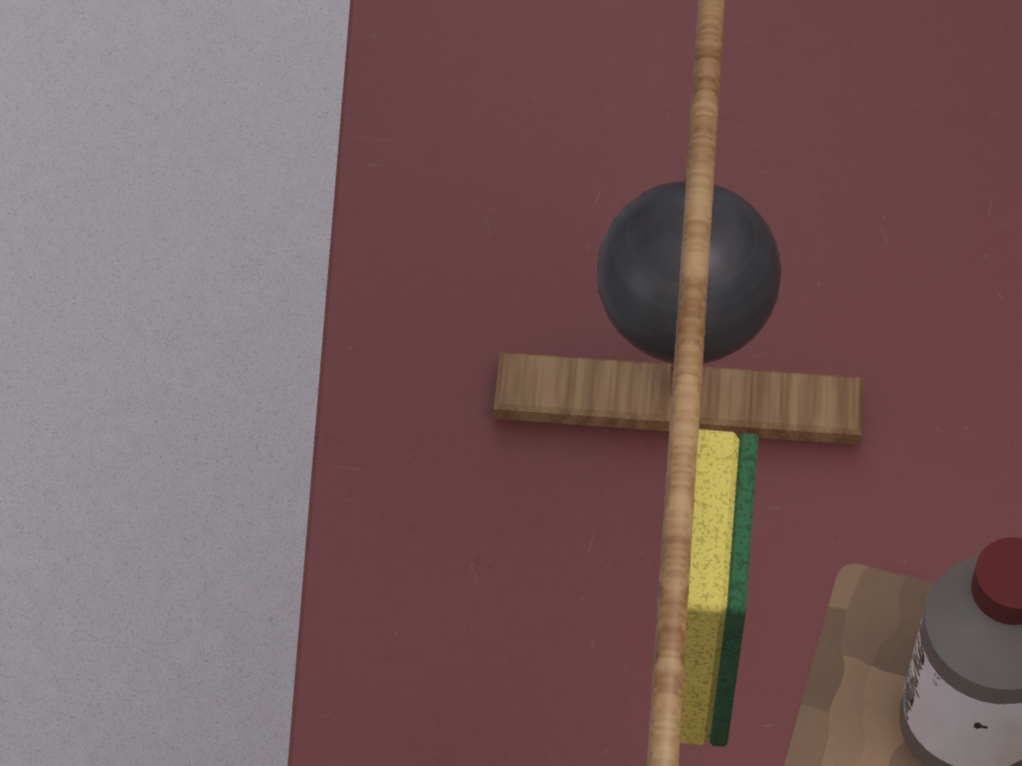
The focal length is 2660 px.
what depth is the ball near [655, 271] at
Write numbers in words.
ninety-three centimetres
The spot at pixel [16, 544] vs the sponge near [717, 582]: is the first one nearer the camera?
no
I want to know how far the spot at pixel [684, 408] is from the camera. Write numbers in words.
eighty-four centimetres
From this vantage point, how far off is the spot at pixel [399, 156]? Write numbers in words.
one hundred twenty-five centimetres
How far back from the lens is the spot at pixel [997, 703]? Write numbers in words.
one hundred one centimetres
